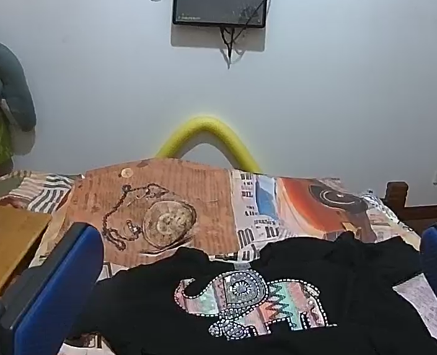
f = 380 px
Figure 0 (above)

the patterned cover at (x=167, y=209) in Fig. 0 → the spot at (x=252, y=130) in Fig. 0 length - 37 inches
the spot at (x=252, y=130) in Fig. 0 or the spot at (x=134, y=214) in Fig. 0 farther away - the spot at (x=252, y=130) in Fig. 0
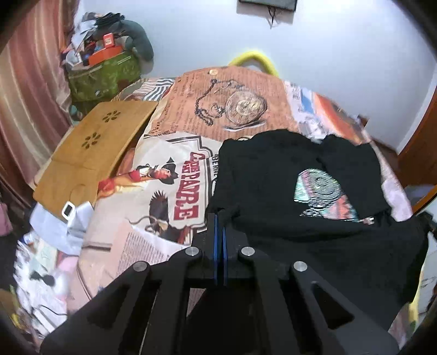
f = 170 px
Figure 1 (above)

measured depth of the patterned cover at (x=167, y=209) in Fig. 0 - 35 inches
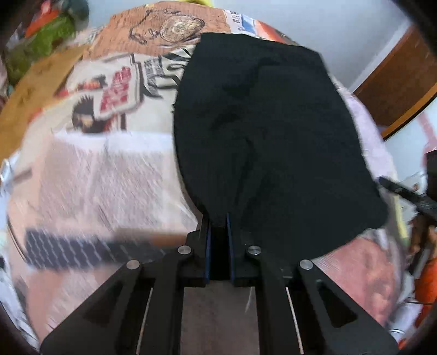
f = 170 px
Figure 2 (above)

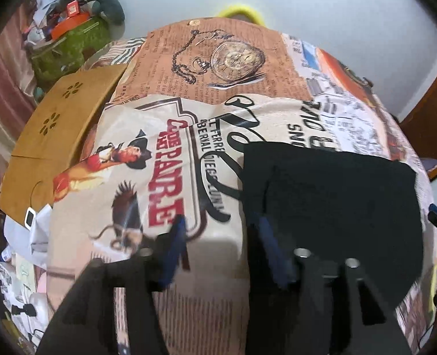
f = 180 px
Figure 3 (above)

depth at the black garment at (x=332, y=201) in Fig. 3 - 6 inches
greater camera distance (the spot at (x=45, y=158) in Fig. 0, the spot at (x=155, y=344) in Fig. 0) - the spot at (x=45, y=158) in Fig. 0
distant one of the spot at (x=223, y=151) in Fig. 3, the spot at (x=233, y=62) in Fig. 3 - the spot at (x=233, y=62) in Fig. 3
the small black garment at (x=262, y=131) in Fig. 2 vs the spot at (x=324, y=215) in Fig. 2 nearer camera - the spot at (x=324, y=215) in Fig. 2
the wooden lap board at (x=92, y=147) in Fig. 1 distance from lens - 16 inches
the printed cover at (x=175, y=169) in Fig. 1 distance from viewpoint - 13 inches
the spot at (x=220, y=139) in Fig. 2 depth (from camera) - 5 inches
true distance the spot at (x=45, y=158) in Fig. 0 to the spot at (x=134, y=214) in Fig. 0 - 46 inches
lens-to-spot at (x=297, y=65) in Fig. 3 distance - 14 inches
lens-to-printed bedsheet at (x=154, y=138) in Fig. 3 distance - 10 inches
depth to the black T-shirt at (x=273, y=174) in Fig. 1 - 11 inches
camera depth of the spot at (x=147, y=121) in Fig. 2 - 6 inches
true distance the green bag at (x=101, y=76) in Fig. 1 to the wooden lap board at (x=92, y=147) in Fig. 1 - 36 inches
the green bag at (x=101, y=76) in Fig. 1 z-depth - 33 inches
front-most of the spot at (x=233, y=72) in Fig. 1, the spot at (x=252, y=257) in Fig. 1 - the spot at (x=252, y=257) in Fig. 1
